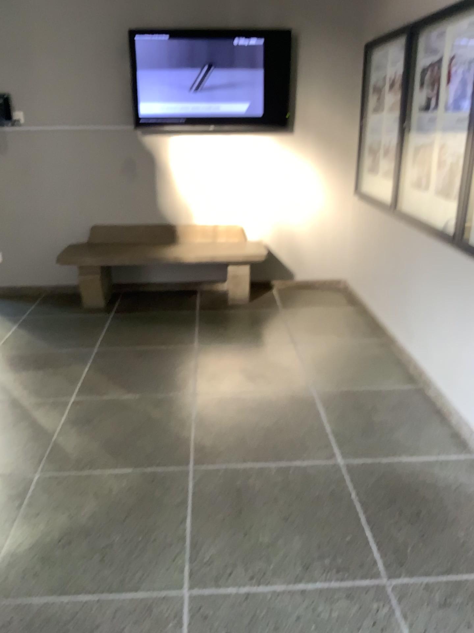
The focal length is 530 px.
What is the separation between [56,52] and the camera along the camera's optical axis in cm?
417

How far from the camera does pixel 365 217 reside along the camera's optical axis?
4.22 meters

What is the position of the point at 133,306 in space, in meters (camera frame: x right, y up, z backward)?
(-0.88, 0.07, -4.48)

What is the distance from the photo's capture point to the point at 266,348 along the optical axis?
144 inches

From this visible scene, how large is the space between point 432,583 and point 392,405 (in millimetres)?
1196

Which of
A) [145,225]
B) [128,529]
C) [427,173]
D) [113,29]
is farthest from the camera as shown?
[145,225]

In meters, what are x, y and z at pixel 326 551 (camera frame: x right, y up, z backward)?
(0.33, -0.88, -1.97)

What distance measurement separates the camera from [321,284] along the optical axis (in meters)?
4.98

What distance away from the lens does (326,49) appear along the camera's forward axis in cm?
427

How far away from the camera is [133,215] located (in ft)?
15.3

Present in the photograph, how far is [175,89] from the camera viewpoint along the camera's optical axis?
167 inches

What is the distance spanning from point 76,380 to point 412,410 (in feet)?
6.46

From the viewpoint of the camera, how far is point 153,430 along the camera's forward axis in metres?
2.74

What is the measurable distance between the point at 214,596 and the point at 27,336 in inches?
106

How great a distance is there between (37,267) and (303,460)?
128 inches

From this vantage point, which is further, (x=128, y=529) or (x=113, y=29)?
(x=113, y=29)

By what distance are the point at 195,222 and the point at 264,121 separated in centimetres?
103

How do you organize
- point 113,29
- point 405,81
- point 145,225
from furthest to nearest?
1. point 145,225
2. point 113,29
3. point 405,81

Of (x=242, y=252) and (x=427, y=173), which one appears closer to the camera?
(x=427, y=173)

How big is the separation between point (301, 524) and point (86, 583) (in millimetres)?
824

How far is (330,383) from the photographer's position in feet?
10.5

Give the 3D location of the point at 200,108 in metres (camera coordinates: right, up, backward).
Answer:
(-0.31, 1.66, -4.30)

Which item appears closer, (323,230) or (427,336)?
(427,336)
